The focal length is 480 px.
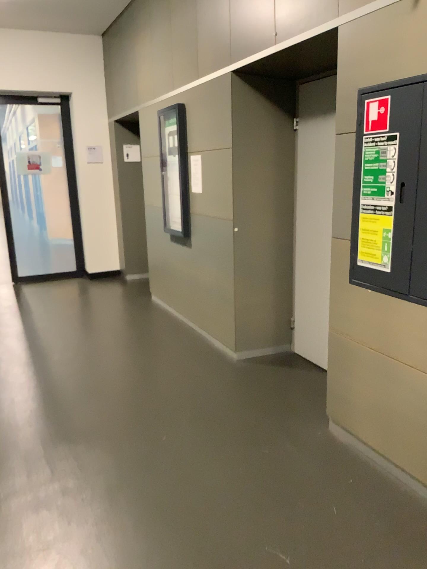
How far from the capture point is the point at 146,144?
16.0 feet

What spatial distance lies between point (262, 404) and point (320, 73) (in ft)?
7.03

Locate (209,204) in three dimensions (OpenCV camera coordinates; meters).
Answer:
(-0.03, -0.58, 3.73)

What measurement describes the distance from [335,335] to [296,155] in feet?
5.08

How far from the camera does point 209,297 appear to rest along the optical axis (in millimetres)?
3959

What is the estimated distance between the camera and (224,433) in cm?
267

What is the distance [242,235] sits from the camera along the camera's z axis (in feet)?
11.4

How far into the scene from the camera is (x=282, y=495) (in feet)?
7.05

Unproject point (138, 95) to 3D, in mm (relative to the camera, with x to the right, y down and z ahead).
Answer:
(-778, -1903, 4957)

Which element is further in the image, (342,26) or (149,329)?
(149,329)

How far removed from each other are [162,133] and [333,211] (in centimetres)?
268

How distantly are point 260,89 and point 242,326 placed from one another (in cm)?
171

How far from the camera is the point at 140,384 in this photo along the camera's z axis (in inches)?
131

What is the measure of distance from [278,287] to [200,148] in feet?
4.12

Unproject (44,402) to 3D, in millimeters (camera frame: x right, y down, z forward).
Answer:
(-1086, 802, 3076)

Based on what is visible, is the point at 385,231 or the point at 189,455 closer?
the point at 385,231

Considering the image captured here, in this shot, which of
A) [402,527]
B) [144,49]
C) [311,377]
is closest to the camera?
[402,527]

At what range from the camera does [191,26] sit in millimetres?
3736

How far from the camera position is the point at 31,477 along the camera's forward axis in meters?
2.31

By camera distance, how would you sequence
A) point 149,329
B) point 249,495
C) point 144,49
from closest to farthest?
point 249,495 < point 149,329 < point 144,49

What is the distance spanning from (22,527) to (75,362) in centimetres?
180

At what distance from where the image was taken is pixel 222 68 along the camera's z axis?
321 centimetres

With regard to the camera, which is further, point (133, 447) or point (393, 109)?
point (133, 447)
